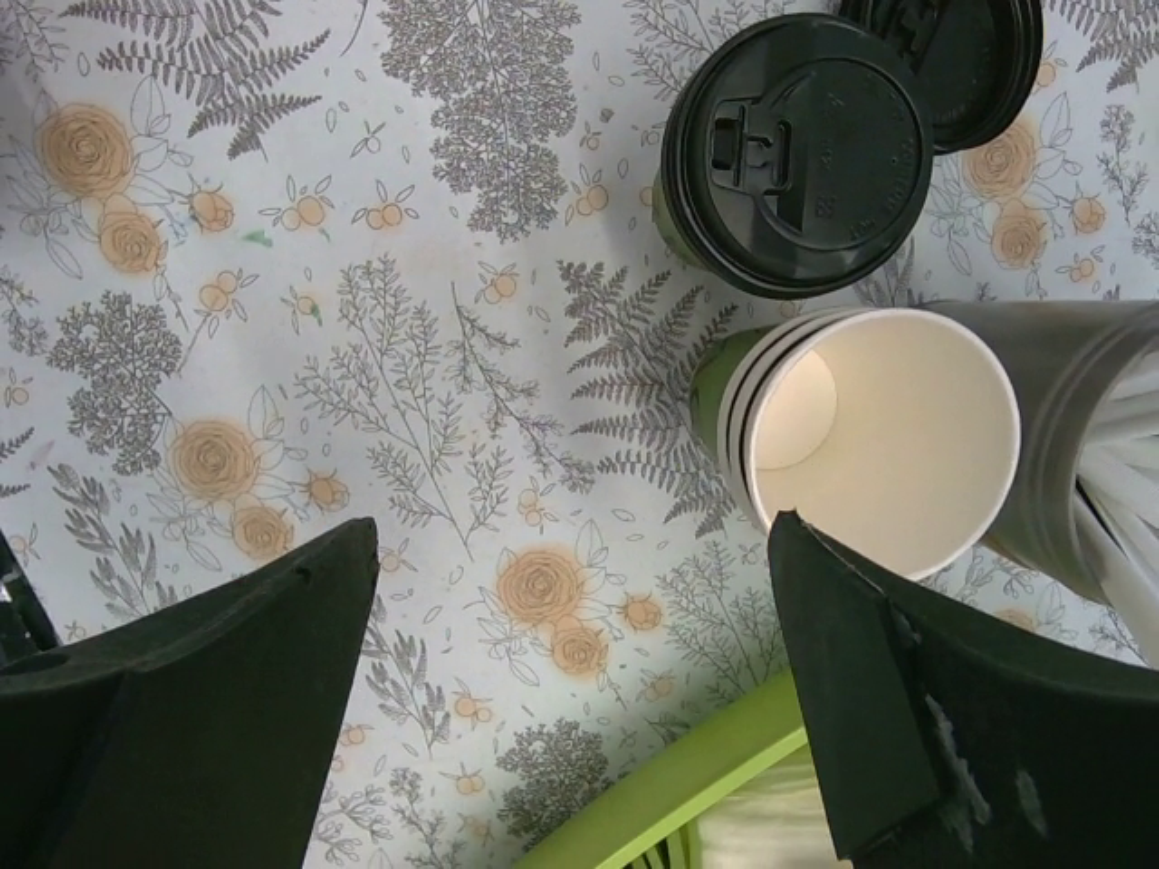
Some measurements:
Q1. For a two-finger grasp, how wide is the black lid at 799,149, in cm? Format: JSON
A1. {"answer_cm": 8.8}

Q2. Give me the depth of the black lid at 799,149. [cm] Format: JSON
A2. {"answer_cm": 22.6}

